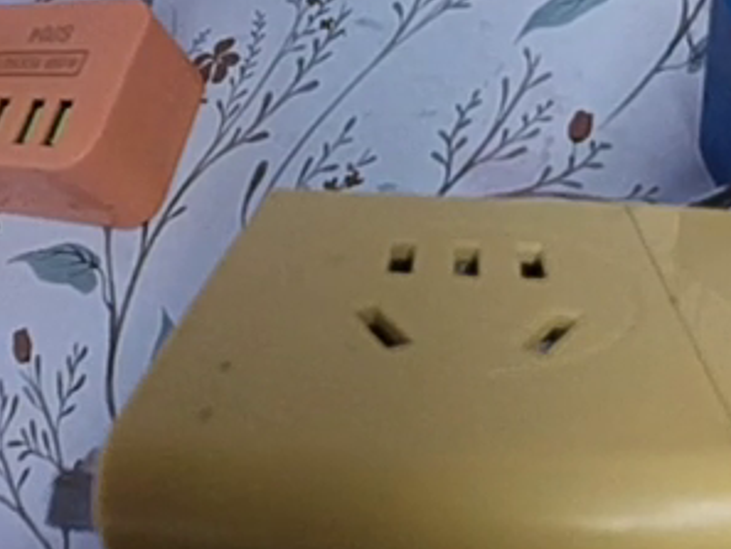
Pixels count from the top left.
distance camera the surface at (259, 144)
205 mm, roughly.
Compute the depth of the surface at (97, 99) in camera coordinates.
Roughly 185 mm.
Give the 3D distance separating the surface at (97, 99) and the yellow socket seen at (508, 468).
approx 160 mm
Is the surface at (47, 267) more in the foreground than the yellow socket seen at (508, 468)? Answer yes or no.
no
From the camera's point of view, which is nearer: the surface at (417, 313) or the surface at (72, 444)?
It looks like the surface at (417, 313) is nearer.
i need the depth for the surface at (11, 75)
198 mm, roughly.
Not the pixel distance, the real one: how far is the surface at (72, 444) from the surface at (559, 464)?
It comes to 166 mm.
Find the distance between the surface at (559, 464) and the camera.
I'd estimate 50 mm.
